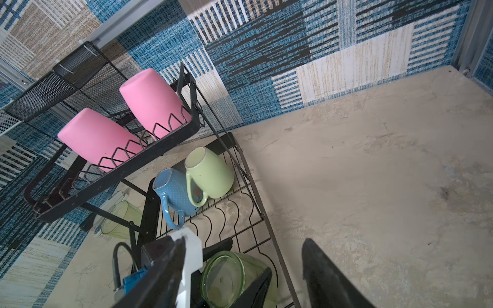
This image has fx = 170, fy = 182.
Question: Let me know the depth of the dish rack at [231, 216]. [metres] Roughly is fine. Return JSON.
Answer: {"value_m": 0.39}

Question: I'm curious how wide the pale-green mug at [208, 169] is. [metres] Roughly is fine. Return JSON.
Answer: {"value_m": 0.10}

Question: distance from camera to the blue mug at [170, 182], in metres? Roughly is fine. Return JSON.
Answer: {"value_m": 0.38}

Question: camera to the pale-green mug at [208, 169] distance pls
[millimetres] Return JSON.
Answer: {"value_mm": 373}

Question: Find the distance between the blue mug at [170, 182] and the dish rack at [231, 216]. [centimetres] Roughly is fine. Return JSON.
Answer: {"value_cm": 15}

